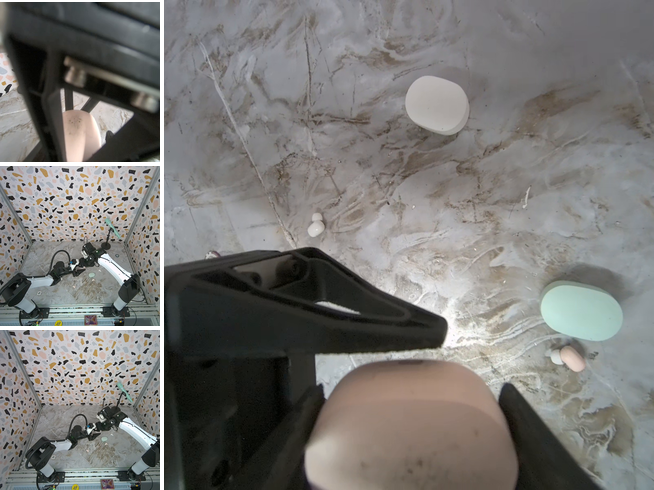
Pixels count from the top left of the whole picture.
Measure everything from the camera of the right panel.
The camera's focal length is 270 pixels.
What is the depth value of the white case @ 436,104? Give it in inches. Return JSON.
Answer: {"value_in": 9.8}
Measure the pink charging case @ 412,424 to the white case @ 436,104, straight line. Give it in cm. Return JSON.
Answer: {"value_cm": 24.0}
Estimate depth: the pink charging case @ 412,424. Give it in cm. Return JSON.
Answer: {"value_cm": 7.3}
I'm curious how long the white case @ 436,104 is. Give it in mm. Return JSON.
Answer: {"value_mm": 62}
